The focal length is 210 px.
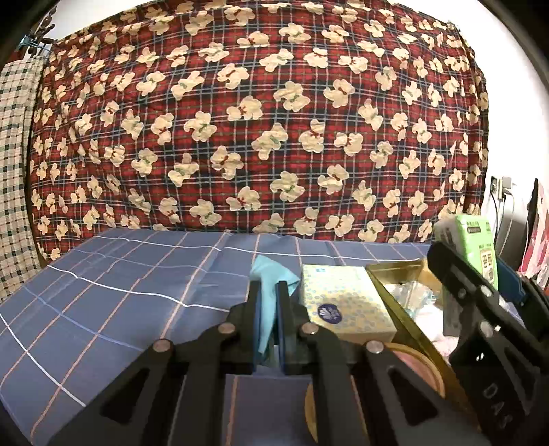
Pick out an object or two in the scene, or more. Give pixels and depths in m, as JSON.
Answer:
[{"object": "gold tray", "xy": [395, 271], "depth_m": 0.298}, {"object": "light blue cloth", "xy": [269, 288], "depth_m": 0.120}, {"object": "yellow tissue box", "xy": [343, 298], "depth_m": 0.204}]

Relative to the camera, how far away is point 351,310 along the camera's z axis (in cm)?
18.4

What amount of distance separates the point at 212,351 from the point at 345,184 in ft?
1.57

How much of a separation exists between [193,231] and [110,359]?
399 millimetres

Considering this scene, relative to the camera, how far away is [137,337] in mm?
184

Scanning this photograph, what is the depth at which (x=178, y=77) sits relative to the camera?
0.36m

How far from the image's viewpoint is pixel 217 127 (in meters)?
0.40

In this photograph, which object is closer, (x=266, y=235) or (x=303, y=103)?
(x=303, y=103)

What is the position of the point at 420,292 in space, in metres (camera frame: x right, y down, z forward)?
(0.215, 0.082, 0.232)

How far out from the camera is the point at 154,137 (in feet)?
1.31

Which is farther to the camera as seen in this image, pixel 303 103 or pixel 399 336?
pixel 303 103

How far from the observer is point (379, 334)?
15.8 centimetres

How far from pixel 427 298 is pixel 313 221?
330 millimetres

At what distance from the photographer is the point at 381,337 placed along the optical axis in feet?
0.52

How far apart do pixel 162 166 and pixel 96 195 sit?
287mm

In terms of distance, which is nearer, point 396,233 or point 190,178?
point 190,178

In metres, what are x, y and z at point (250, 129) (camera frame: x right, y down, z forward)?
(-0.038, -0.225, 0.406)

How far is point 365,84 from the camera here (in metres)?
0.36
